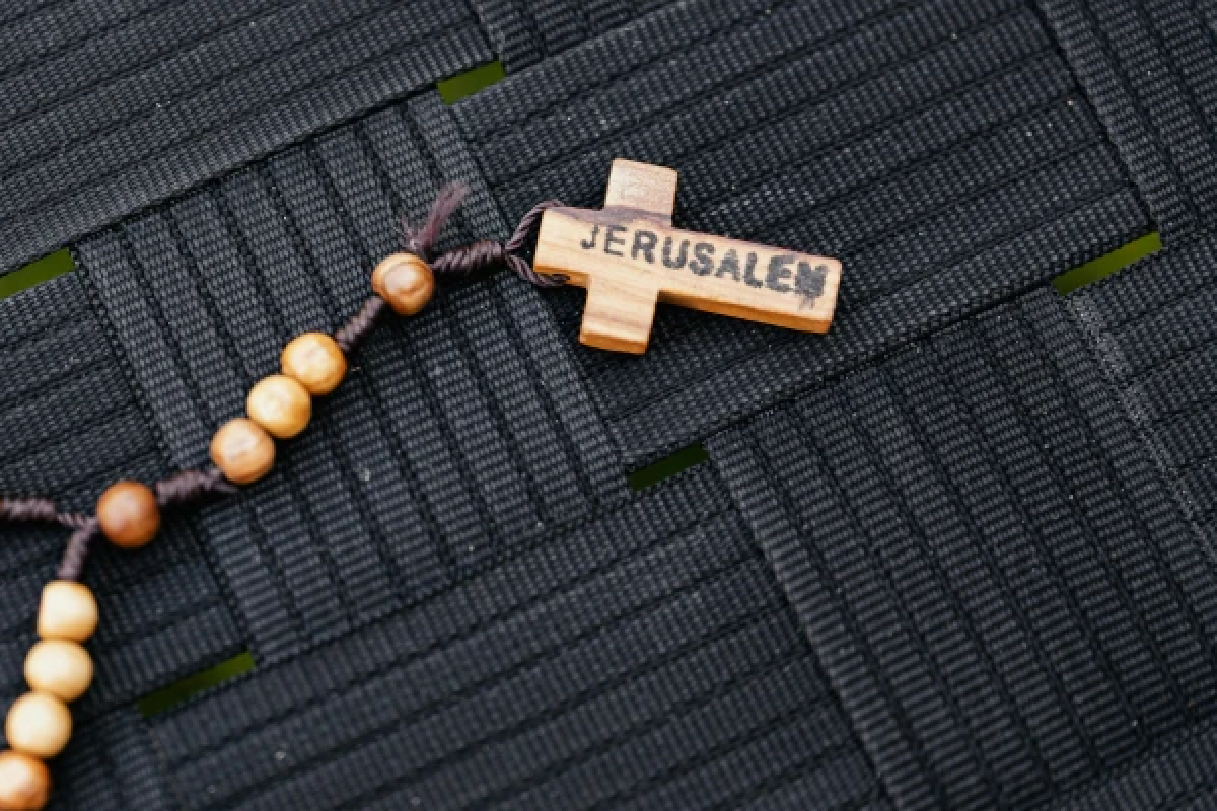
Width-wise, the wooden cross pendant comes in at 2.4 cm.
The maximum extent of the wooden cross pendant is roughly 3.9 cm.
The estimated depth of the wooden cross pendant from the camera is 29.2 cm.
